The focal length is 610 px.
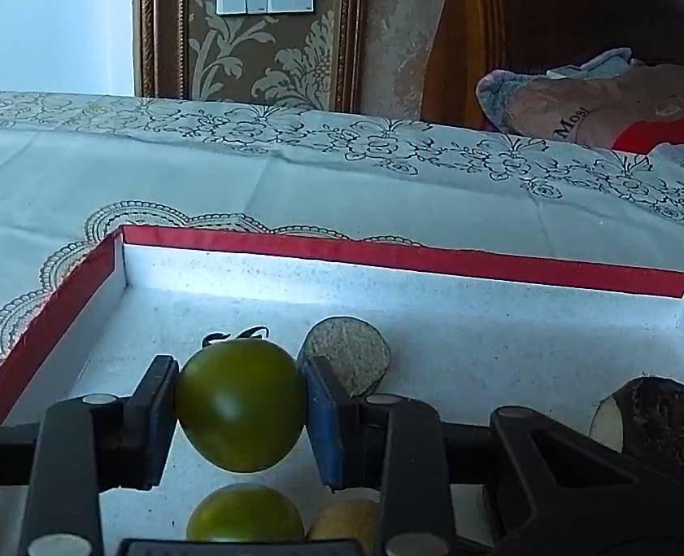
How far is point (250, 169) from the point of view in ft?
1.454

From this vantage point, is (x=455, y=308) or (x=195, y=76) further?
(x=195, y=76)

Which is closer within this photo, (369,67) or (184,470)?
(184,470)

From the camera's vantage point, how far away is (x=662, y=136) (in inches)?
40.81

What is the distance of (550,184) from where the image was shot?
1.594ft

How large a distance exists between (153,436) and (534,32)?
131.9cm

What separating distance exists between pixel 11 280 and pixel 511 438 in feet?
0.930

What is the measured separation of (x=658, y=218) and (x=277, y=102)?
0.684 m

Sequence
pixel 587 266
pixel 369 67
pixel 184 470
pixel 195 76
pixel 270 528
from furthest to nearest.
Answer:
1. pixel 369 67
2. pixel 195 76
3. pixel 587 266
4. pixel 184 470
5. pixel 270 528

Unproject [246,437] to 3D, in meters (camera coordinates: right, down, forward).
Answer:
(-0.021, 0.037, 0.137)

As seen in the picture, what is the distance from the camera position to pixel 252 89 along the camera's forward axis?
0.932 metres

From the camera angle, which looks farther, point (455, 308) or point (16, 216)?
point (16, 216)

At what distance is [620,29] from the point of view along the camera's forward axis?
4.953 ft

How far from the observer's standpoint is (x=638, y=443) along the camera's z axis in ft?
0.466

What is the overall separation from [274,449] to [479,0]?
112.8 centimetres

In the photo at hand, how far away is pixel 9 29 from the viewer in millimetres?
700

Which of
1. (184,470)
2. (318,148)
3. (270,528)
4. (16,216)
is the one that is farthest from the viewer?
(318,148)

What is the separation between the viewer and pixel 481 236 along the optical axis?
1.300 ft

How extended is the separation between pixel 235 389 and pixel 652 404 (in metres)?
0.112

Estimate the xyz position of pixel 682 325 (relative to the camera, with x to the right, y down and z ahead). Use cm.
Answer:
(19.7, 3.0, 31.0)

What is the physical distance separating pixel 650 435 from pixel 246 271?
0.204 meters

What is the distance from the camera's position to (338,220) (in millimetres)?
394

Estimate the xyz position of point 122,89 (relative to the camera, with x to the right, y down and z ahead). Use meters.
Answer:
(-0.314, -0.273, 0.813)
